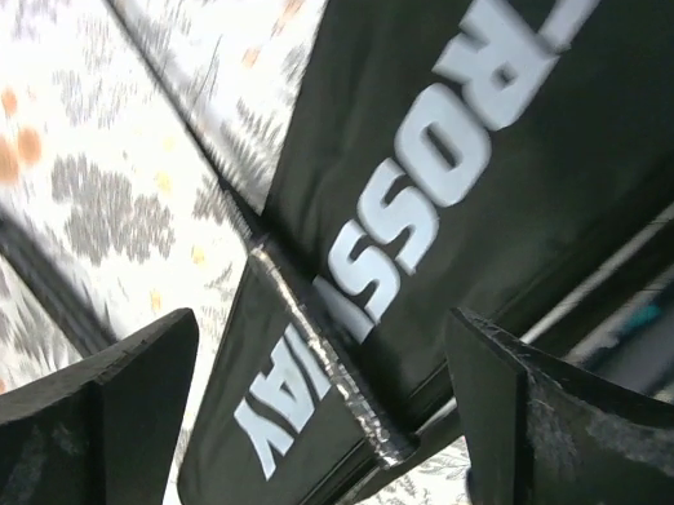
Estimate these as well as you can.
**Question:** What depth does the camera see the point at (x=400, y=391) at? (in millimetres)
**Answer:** It's 317 mm away.

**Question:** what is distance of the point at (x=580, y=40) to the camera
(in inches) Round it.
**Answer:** 9 in, roughly.

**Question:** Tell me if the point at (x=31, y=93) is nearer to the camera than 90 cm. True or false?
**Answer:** True.

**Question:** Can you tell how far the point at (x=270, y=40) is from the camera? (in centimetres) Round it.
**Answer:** 30 cm.

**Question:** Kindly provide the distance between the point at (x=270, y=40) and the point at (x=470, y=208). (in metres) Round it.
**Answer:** Roughly 0.15 m.

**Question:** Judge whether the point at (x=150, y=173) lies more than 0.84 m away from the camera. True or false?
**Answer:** False.

